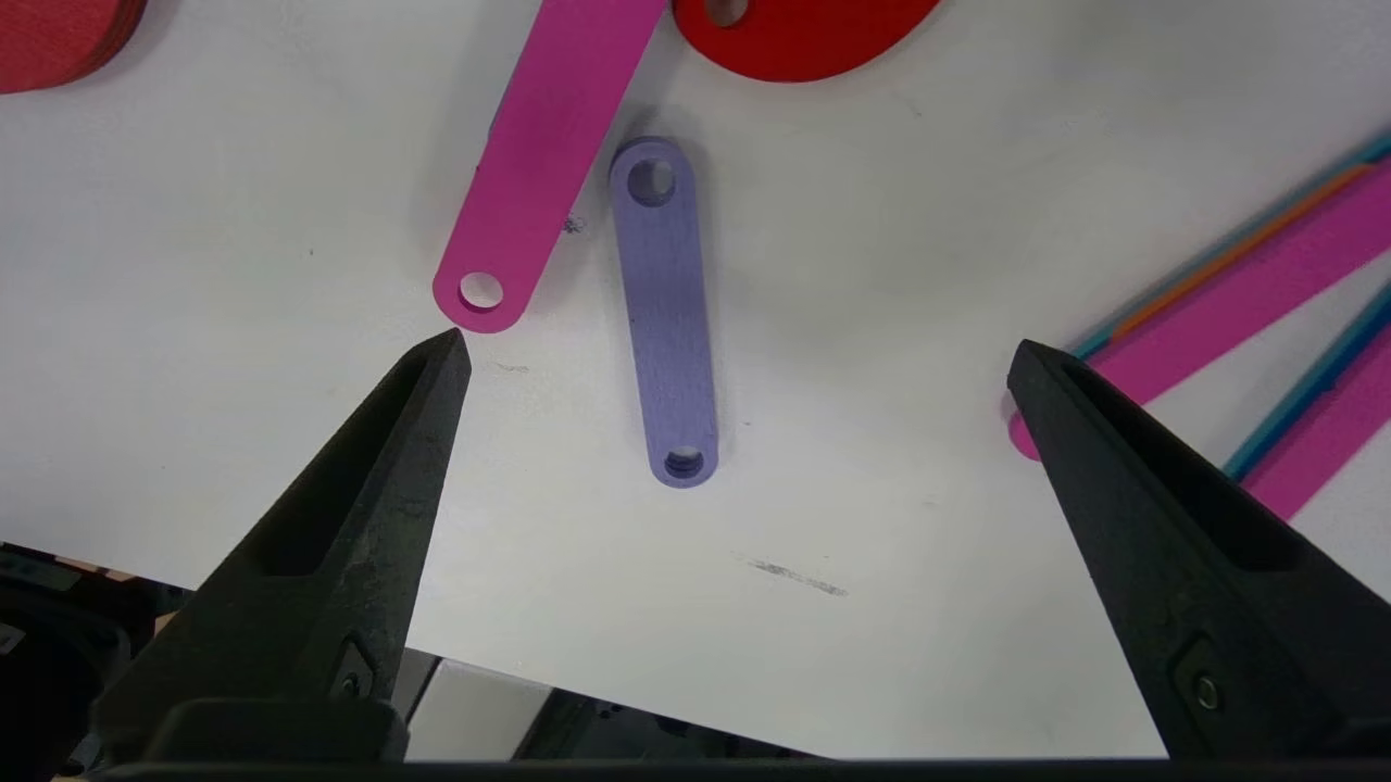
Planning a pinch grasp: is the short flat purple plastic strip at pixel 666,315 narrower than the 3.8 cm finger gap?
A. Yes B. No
A
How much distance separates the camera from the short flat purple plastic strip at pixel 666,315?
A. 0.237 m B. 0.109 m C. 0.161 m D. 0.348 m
C
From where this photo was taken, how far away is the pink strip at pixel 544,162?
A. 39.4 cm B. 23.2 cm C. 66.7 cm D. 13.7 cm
D
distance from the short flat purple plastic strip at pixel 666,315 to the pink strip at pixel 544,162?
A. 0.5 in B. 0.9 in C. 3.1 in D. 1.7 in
D
